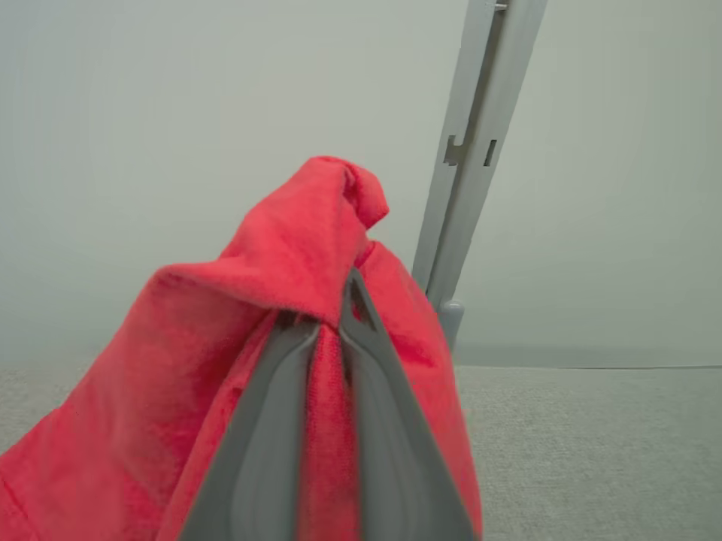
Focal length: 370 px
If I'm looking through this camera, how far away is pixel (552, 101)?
about 0.444m
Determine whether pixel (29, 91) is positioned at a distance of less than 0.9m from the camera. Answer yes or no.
yes
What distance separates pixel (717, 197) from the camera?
about 0.534m
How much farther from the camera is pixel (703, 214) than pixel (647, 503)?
about 0.298m
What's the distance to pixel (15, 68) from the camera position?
about 0.350m
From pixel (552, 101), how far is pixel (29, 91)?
about 0.611m
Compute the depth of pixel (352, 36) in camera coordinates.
about 0.381m
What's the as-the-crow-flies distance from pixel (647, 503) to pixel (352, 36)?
about 0.462m
